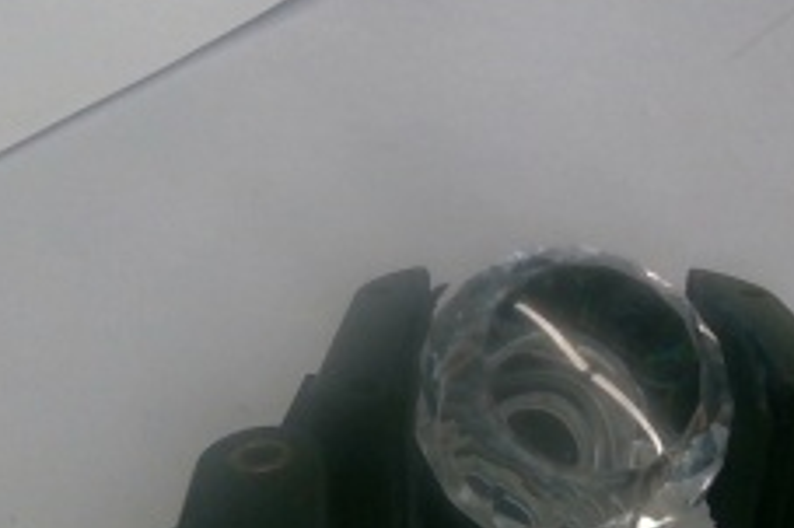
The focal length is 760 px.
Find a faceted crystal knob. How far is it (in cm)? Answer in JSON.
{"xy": [575, 407], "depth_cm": 8.9}
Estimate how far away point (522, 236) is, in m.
0.169
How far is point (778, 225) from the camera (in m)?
0.178
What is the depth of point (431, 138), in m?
0.177
